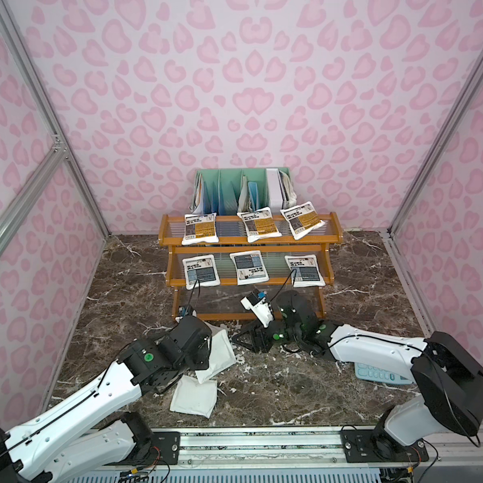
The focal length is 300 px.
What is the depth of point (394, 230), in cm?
125.0
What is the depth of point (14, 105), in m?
0.776
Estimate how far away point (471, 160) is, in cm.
86.9
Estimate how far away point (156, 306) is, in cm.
102.2
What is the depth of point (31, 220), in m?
0.846
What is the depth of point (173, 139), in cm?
98.1
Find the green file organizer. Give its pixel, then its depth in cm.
(226, 190), 110.6 cm
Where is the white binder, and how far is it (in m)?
(273, 178), 1.038 m
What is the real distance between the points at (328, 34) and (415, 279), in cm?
87.1
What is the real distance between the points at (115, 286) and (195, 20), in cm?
83.6
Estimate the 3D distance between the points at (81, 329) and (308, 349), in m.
0.728
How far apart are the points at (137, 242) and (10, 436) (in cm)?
85.8
